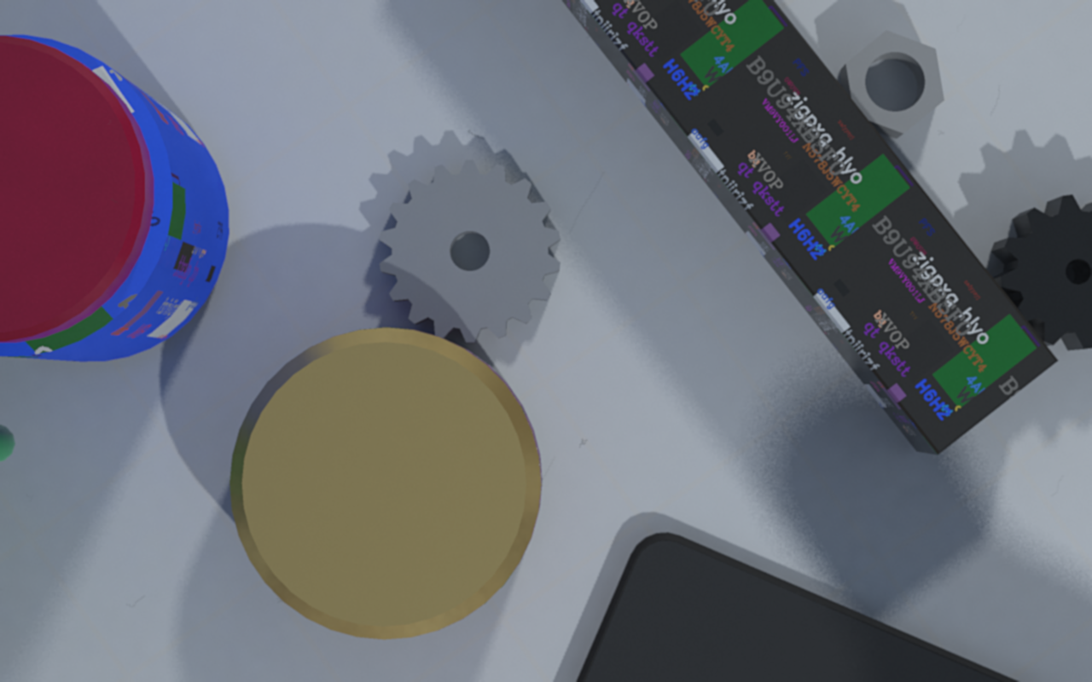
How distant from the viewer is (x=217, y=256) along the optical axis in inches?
23.82

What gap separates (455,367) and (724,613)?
0.345 ft

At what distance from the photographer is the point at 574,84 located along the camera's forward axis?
624 mm

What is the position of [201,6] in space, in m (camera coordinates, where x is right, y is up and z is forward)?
(-0.099, 0.097, 0.626)

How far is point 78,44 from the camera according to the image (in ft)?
2.053

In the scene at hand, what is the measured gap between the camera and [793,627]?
0.612 m

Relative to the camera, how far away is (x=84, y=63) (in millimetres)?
526

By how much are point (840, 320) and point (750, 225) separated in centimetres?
3.8

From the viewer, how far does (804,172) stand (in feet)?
1.922

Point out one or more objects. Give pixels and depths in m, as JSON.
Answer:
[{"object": "gear", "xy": [453, 219], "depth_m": 0.614}]

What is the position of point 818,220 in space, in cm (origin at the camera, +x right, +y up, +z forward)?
(7.4, 3.3, 58.6)

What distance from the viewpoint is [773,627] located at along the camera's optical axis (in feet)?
2.008

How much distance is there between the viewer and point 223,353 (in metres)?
0.623

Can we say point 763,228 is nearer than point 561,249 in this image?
Yes

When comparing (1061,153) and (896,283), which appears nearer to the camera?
(896,283)

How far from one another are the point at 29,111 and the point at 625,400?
197 mm

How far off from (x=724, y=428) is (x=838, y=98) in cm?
10.1
